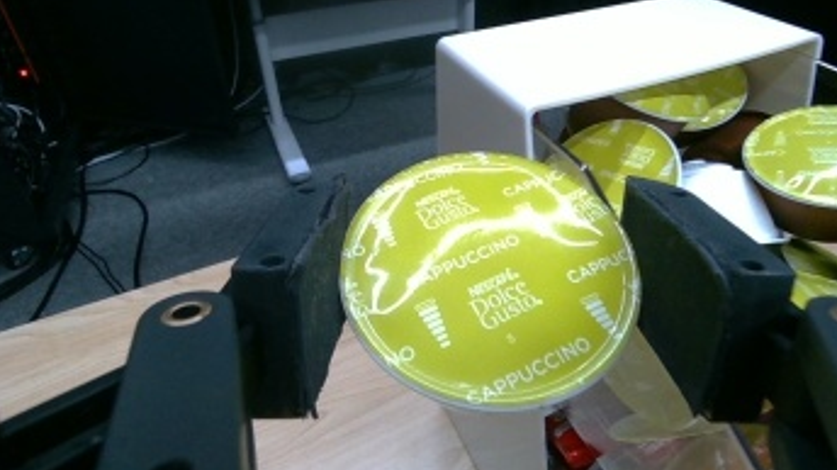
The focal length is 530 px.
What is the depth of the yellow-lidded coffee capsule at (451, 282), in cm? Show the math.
Physical size ≈ 5.0 cm
Edges: (341, 282), (638, 282)
Size in the image = 638 − 341 = 297 px
Distance from the camera = focal length × physical size ÷ size in the image = 530 × 5.0 ÷ 297 = 8.9 cm
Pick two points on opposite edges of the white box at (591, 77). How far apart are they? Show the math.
Physical size ≈ 15.2 cm
Edges: (435, 106), (818, 36)
Size in the image = √((818 − 435)² + (106 − 36)²) = 389 px
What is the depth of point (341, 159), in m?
1.739
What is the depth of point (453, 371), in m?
0.080
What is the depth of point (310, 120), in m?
1.932
